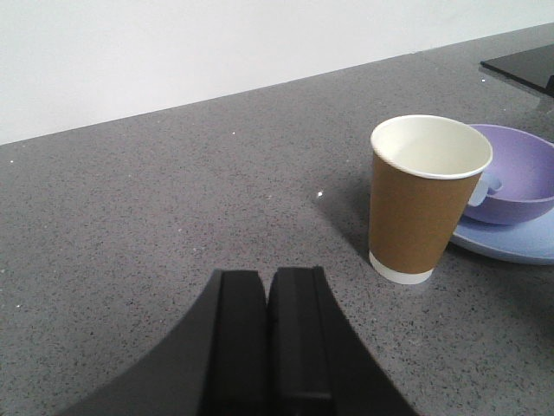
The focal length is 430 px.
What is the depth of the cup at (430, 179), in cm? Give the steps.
True span ≈ 13.9 cm
Endpoints: (429, 276), (432, 116)
Apparent span = √((432 - 429)² + (276 - 116)²) = 160 px
Depth = focal length × true span / apparent span = 430 × 13.9 / 160 = 37.4 cm
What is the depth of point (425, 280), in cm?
38.3
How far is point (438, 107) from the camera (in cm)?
64.7
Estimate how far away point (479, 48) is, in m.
0.828
